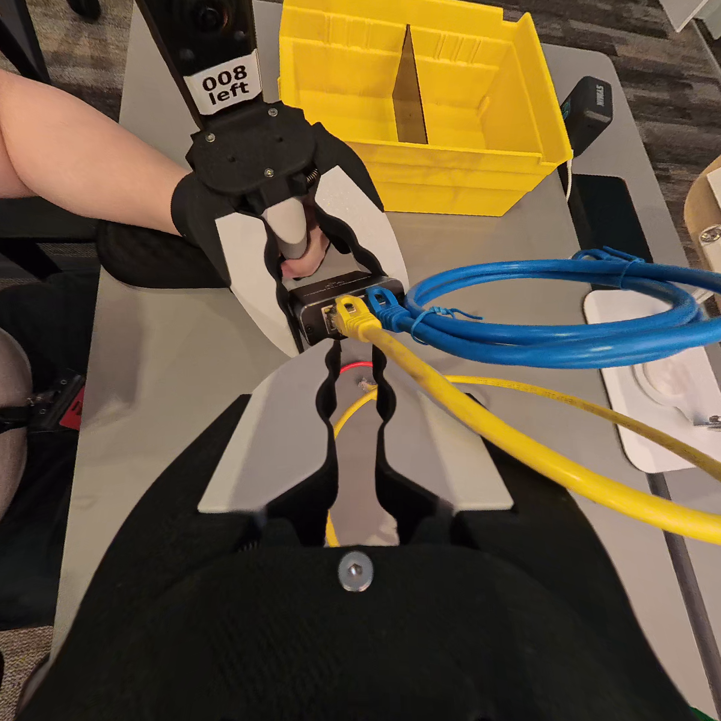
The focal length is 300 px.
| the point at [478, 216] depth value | 0.401 metres |
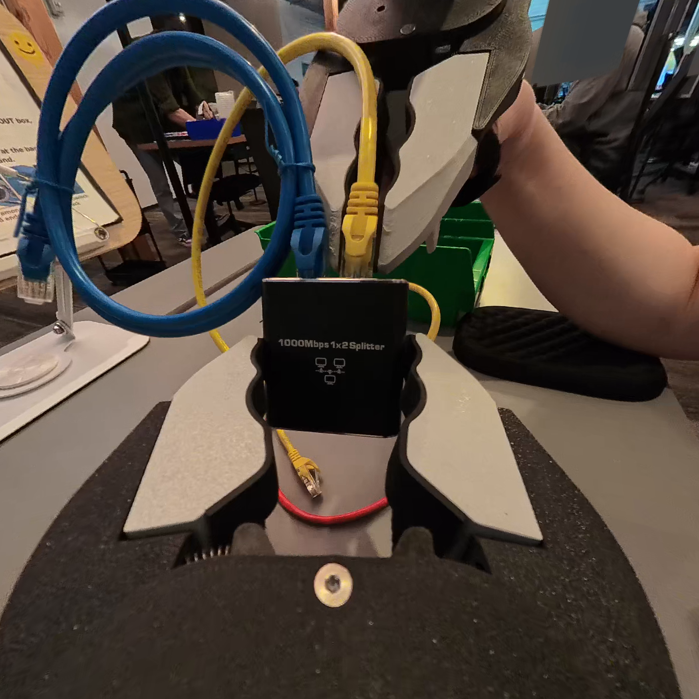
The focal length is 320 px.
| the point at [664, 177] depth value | 3.871 metres |
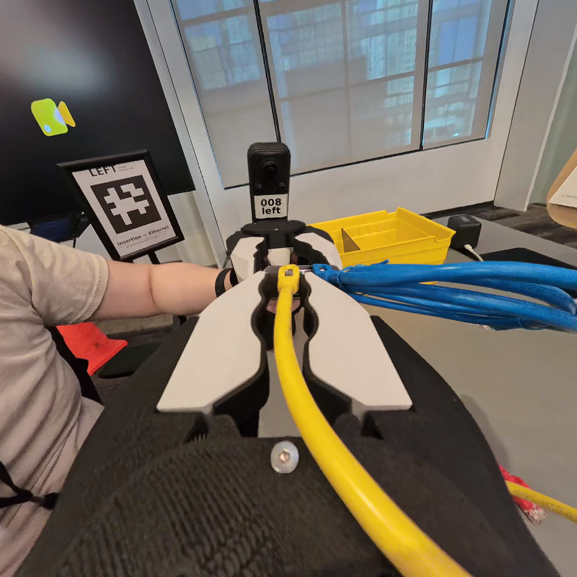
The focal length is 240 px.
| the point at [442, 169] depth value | 2.764 metres |
